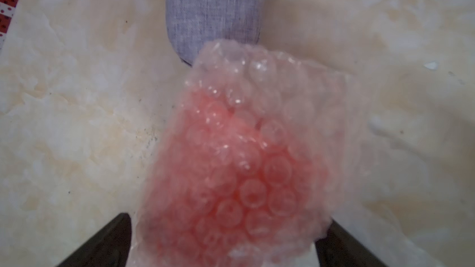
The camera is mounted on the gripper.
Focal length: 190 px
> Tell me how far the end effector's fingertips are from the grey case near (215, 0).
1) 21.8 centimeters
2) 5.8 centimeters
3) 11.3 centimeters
3
